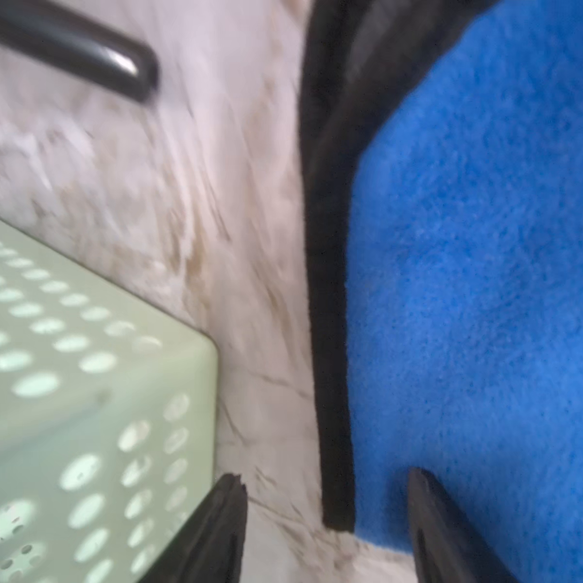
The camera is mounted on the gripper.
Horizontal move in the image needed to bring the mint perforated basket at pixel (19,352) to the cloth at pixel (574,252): right.
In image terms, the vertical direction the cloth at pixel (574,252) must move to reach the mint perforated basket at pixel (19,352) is down.
